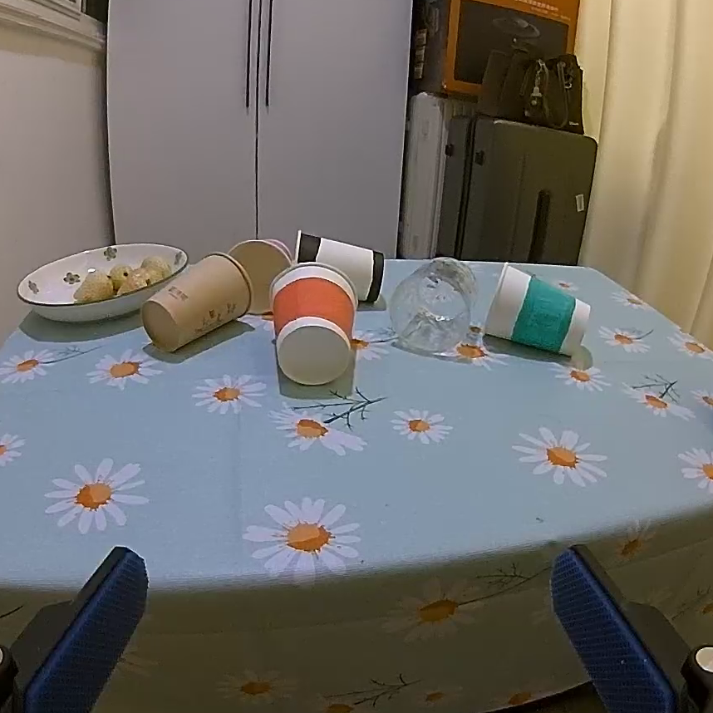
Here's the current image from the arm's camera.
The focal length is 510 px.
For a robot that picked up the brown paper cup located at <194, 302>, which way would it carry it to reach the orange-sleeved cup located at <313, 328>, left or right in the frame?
Right

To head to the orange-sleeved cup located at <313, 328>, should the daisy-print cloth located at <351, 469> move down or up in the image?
Up

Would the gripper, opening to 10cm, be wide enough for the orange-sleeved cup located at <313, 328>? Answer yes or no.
Yes

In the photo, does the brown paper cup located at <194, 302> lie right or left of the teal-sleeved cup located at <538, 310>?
Left

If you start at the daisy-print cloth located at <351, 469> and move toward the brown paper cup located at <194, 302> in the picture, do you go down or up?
Up

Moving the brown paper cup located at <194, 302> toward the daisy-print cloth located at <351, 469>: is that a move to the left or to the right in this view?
Right

